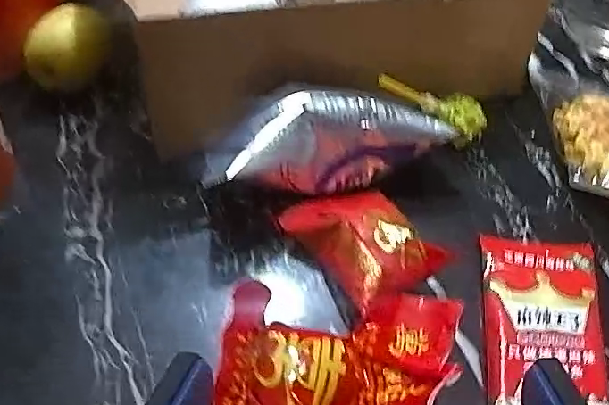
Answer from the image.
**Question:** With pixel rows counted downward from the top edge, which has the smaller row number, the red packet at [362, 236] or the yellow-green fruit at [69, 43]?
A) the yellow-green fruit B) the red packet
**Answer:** A) the yellow-green fruit

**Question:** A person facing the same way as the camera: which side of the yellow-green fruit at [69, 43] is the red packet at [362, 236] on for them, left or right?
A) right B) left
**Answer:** A) right

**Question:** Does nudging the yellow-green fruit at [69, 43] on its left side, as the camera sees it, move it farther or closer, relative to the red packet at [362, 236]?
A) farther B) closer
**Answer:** B) closer

